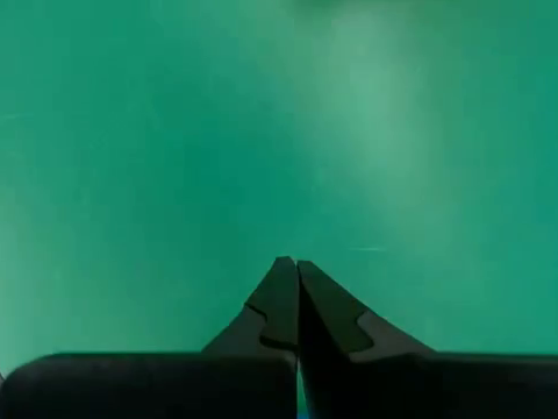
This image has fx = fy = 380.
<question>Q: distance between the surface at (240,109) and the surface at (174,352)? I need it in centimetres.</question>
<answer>roughly 13.6 centimetres</answer>
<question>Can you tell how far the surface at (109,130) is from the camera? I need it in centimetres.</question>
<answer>roughly 19.0 centimetres</answer>
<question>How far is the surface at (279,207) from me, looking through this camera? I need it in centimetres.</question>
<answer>roughly 19.7 centimetres</answer>
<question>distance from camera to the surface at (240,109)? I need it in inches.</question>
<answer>roughly 7.5 inches</answer>
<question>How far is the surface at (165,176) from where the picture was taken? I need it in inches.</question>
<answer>roughly 7.6 inches</answer>
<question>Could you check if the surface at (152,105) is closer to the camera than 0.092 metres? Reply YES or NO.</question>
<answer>NO</answer>
